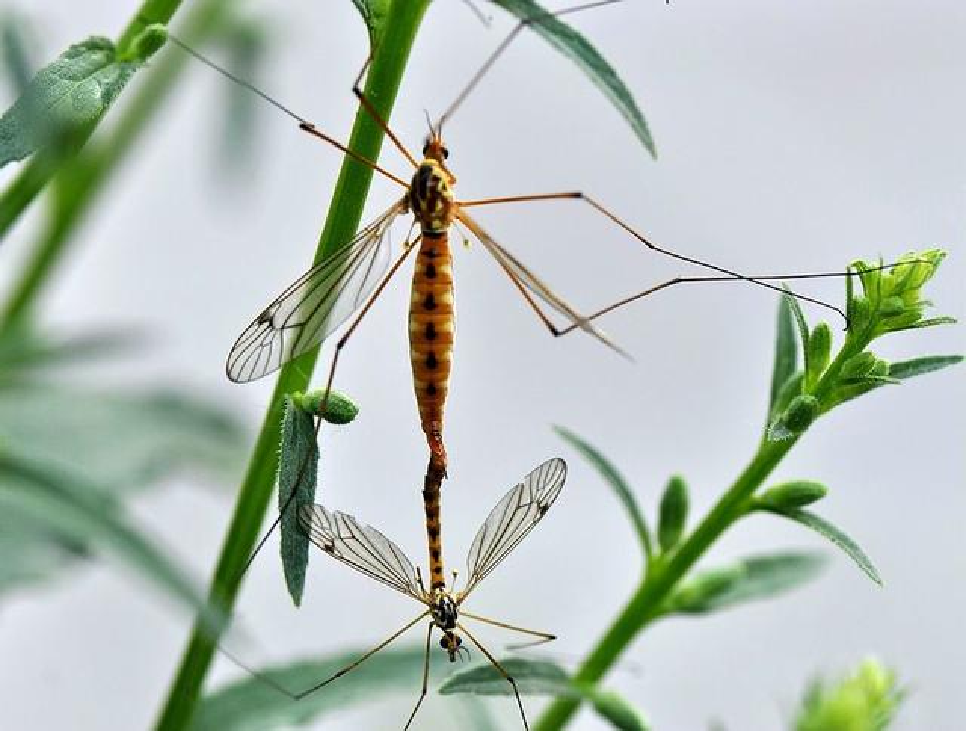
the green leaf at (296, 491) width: 0.002m
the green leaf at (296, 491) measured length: 0.012m
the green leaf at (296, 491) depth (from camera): 0.135m
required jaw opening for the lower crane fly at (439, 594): 0.021m
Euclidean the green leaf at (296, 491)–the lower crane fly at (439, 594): 0.016m
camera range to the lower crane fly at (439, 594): 0.147m
